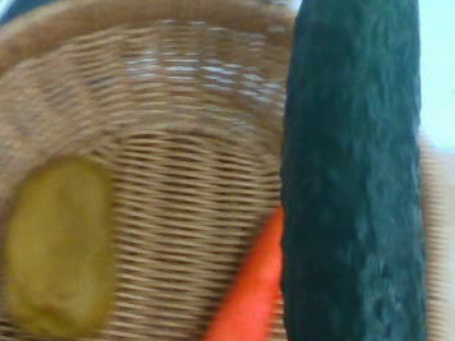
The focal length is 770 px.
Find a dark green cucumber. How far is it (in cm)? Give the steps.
Location: (352, 238)
Opposite edges: (285, 228), (420, 224)
Apparent size = √((420 − 285)² + (228 − 224)²) = 135 px
Physical size ≈ 2.8 cm
Depth = focal length × physical size / apparent size = 770 × 2.8 / 135 = 16.0 cm
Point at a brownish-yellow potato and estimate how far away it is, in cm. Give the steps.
Location: (60, 256)
Opposite edges: (60, 159), (60, 337)
Apparent size = 337 − 159 = 178 px
Physical size ≈ 8.7 cm
Depth = focal length × physical size / apparent size = 770 × 8.7 / 178 = 37.6 cm
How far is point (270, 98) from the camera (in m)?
0.421
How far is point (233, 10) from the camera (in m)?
0.386
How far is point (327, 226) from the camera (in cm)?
15.3
